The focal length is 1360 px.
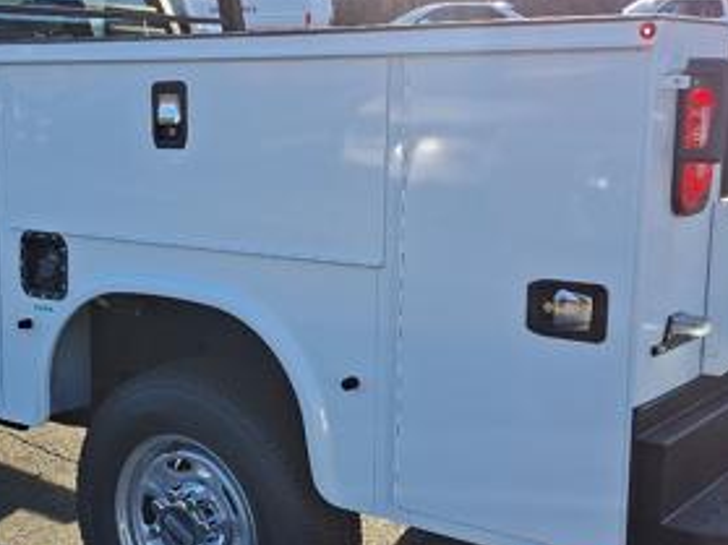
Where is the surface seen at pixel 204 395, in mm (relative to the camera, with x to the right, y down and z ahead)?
(-423, 326, 3592)

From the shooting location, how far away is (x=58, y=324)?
12.9 feet

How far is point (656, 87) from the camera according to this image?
2811 millimetres

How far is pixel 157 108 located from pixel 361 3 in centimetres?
3421

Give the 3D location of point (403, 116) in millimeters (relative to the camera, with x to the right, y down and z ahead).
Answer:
(83, -352, 3114)

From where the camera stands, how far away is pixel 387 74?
3118 millimetres

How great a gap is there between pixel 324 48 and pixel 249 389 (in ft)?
3.18

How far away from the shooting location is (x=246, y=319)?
346 centimetres

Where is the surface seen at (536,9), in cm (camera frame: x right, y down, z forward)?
(441, -687, 3671)

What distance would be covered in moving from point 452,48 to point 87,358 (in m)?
1.73

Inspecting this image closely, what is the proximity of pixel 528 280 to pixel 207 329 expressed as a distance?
1184 mm

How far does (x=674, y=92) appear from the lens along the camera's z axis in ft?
9.48

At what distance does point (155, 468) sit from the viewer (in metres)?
3.83

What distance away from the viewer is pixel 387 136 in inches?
124

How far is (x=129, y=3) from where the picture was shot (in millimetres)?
5912

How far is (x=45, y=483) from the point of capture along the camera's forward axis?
5477 millimetres
